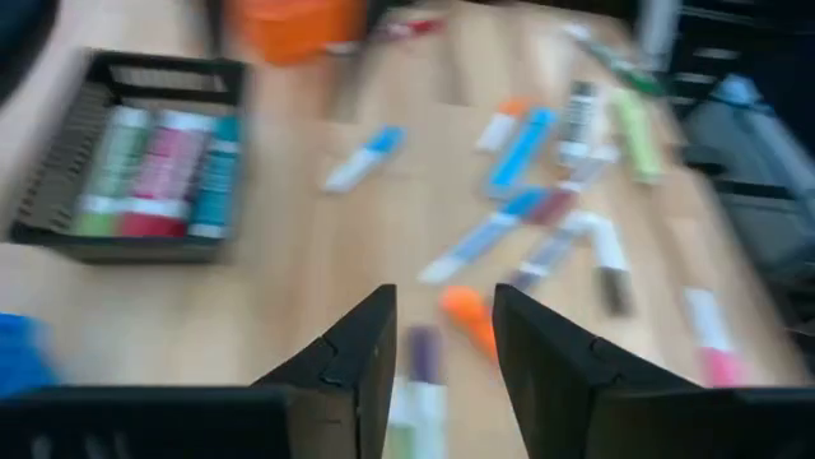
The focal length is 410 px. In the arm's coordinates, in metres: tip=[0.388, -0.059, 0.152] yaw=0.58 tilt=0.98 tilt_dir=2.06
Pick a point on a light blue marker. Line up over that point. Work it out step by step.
Light blue marker: at (380, 147)
Going straight down, the gripper lands at: (392, 426)
Gap right in the image ~ -0.017 m
Gap up in the image ~ 0.209 m
Image right, in the arm's axes = (cos(yaw), sin(yaw)) = (cos(0.58), sin(0.58)) = (0.836, 0.548)
Image up, in the arm's axes = (-sin(yaw), cos(yaw)) = (-0.548, 0.836)
Move = gap right * image right + gap up * image up = -0.017 * (0.836, 0.548) + 0.209 * (-0.548, 0.836) = (-0.129, 0.165) m
New position = tip + move = (0.388, -0.059) + (-0.129, 0.165) = (0.259, 0.106) m
Distance to move = sqrt((-0.129)**2 + 0.165**2) = 0.209 m
Already lined up (within 0.02 m)? 0.209 >= 0.02, so no
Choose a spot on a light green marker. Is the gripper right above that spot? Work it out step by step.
Light green marker: at (634, 126)
Going straight down, the gripper lands at: (392, 426)
Gap right in the image ~ 0.242 m
Gap up in the image ~ 0.285 m
Image right, in the arm's axes = (cos(yaw), sin(yaw)) = (cos(0.58), sin(0.58)) = (0.836, 0.548)
Image up, in the arm's axes = (-sin(yaw), cos(yaw)) = (-0.548, 0.836)
Move = gap right * image right + gap up * image up = 0.242 * (0.836, 0.548) + 0.285 * (-0.548, 0.836) = (0.046, 0.371) m
New position = tip + move = (0.388, -0.059) + (0.046, 0.371) = (0.434, 0.312) m
Distance to move = sqrt(0.046**2 + 0.371**2) = 0.374 m
Lined up (within 0.02 m)? 0.374 >= 0.02, so no
